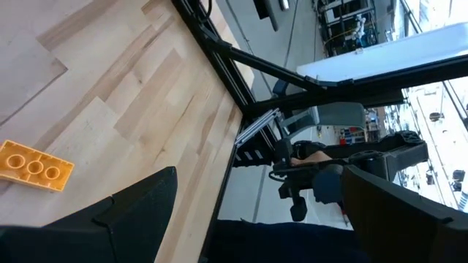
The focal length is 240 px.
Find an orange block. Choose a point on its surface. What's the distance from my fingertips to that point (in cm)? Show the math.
Where the fingertips would meet: pixel (258, 175), depth ≈ 11.0 cm
Orange block: pixel (31, 168), depth ≈ 23.3 cm
Ahead = object depth - fingertip depth = 23.3 - 11.0 = 12.3 cm
Right of the fingertips ≈ -21.3 cm
Down from the fingertips ≈ 1.5 cm
Total distance = √(ahead² + right² + down²) = √(12.3² + (-21.3)² + 1.5²) = 24.6 cm
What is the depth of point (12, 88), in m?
0.243
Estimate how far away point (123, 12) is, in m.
0.375
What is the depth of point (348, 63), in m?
3.736
